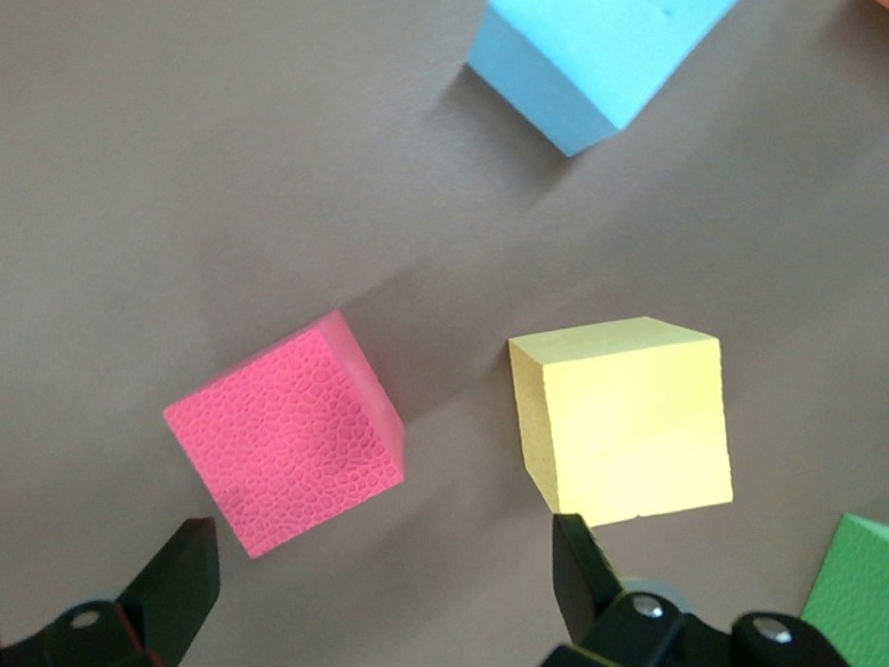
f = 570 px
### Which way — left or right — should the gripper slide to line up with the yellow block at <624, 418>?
Right

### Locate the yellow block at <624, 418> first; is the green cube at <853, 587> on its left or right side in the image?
Right

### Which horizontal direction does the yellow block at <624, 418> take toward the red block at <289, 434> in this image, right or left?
Left

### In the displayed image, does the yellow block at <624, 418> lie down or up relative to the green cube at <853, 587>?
Up

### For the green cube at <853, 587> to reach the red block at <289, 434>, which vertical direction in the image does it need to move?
Up

